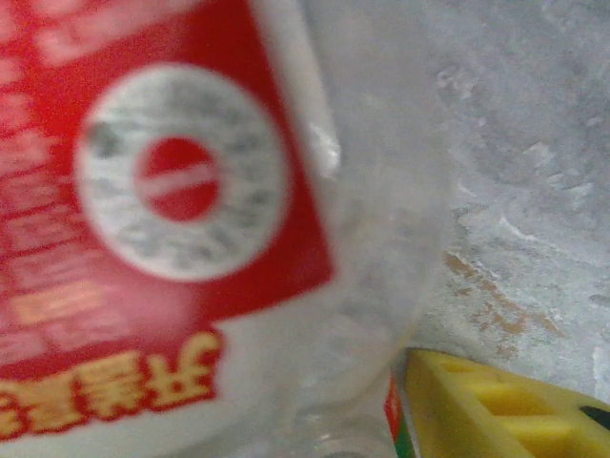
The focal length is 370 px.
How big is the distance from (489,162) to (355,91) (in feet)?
0.102

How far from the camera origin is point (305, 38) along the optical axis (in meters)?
0.072

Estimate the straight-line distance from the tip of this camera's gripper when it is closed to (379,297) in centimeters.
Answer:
2.6

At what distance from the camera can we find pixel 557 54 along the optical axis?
0.226 ft

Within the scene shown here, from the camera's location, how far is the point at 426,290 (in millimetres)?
86

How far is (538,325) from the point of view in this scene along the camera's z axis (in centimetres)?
8.6

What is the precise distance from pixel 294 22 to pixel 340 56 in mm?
11

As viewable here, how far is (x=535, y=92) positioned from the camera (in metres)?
0.071

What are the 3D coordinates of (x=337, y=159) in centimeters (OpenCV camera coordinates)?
(0.7, -1.5, 8.0)

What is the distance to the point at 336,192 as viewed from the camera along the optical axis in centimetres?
8.1

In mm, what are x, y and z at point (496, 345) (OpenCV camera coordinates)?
(46, 28, 89)

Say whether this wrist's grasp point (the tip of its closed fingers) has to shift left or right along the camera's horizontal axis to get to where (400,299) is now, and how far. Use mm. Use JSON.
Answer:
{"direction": "right", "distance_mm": 21}

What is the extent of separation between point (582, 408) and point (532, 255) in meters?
0.031

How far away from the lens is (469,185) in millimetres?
78

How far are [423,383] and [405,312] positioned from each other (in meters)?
0.017

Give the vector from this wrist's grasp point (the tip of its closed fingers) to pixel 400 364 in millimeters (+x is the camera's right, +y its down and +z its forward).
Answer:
(22, -2, -2)

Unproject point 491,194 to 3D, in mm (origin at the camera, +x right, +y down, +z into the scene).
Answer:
(39, -7, 78)

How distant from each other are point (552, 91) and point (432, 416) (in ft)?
0.219

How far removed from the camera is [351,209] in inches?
3.24

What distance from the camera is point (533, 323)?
0.086 metres

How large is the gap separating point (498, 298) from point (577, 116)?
4.1 cm
